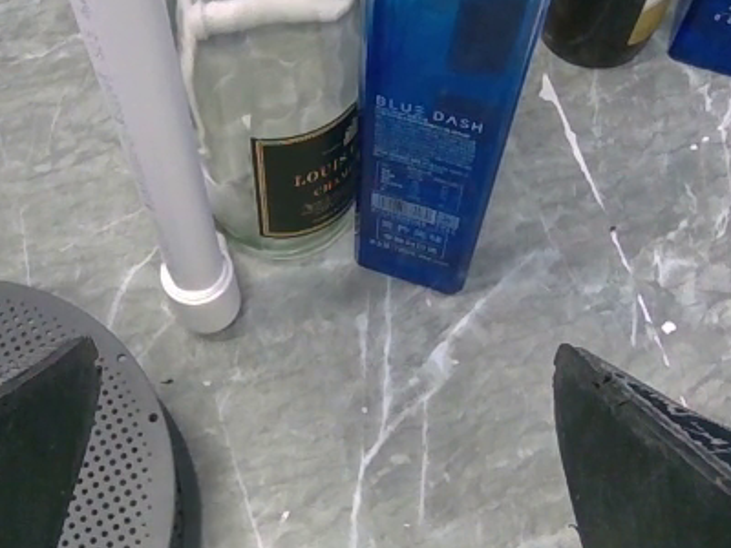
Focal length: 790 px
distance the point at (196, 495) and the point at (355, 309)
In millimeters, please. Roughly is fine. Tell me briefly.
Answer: They're about 121 millimetres apart.
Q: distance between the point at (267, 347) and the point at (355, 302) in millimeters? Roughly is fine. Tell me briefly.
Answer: Roughly 51 millimetres.
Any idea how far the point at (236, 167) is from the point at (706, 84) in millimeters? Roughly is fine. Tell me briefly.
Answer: That's roughly 312 millimetres.
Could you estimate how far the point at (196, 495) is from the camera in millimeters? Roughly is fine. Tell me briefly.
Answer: Depth: 366 millimetres.
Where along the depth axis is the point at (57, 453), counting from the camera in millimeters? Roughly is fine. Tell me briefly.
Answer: Maybe 129 millimetres.
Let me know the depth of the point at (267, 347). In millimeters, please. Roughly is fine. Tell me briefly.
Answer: The point at (267, 347) sits about 401 millimetres away.
